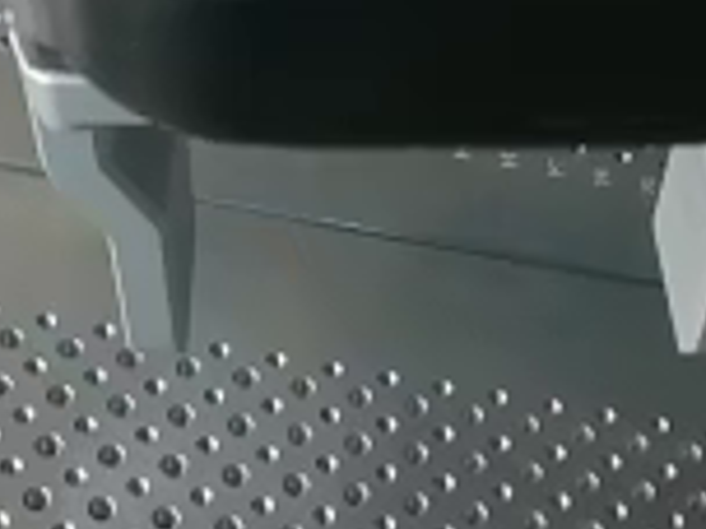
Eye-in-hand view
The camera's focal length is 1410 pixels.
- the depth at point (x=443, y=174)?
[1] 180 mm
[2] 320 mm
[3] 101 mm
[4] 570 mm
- 4
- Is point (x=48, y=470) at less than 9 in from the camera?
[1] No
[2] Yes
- 1
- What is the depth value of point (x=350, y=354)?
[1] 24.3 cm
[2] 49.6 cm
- 2
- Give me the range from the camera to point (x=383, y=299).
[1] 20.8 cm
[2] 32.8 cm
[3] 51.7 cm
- 3
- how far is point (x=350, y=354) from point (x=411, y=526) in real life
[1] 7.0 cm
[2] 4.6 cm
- 1
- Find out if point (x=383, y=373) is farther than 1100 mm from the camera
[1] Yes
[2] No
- 2
